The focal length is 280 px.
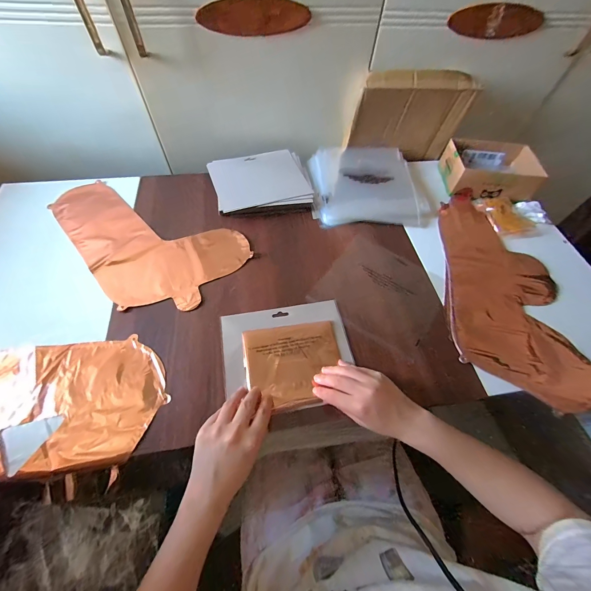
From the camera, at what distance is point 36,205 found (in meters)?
0.614

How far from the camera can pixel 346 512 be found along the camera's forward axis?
47.1 cm

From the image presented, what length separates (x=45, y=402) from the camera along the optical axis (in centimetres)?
38.3

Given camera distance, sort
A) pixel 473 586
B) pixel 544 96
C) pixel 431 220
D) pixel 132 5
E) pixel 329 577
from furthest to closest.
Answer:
pixel 544 96, pixel 431 220, pixel 132 5, pixel 329 577, pixel 473 586

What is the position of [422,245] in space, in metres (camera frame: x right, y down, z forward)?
(0.261, -0.102, 0.565)

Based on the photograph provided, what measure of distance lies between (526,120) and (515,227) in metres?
0.425

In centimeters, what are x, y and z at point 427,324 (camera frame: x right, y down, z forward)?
(22.6, 4.9, 47.1)

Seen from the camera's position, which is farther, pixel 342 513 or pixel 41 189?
pixel 41 189

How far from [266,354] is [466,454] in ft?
0.940

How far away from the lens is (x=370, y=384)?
35.0cm

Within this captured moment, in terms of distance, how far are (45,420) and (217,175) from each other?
51.5 cm

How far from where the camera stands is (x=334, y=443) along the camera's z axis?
0.582m

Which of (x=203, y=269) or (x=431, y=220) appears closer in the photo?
(x=203, y=269)

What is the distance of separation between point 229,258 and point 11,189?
534mm

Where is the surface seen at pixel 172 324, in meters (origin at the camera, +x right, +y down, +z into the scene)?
(-0.201, 0.047, 0.453)

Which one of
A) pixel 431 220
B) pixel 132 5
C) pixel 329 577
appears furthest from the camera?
pixel 431 220

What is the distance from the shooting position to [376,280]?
51.5 cm

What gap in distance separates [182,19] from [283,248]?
41.9 cm

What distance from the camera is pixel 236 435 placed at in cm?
31.6

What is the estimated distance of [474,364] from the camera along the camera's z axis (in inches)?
17.34

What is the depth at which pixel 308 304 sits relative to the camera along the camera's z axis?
0.481 meters

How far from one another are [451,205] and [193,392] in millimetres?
651

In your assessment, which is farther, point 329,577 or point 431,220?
point 431,220
